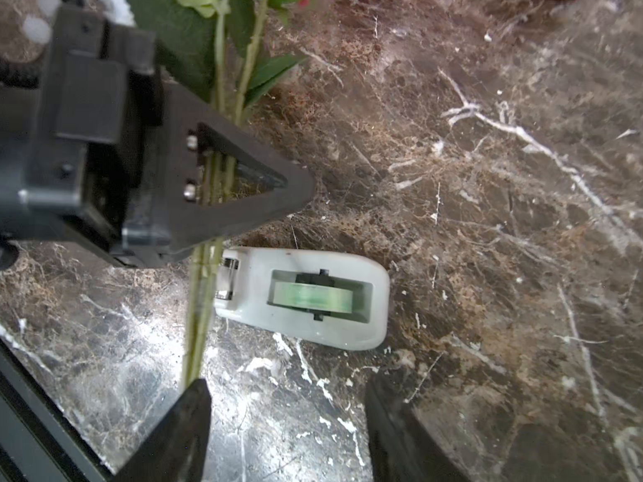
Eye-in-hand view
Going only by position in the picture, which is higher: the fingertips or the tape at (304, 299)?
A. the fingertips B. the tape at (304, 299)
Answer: B. the tape at (304, 299)
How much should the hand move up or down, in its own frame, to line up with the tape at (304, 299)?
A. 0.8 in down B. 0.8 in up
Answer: A. 0.8 in down
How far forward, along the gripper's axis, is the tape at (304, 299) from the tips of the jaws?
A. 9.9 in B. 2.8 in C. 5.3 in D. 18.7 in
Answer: B. 2.8 in
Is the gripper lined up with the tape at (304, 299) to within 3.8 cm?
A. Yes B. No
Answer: A. Yes
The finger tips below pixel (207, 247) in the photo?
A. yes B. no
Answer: A. yes
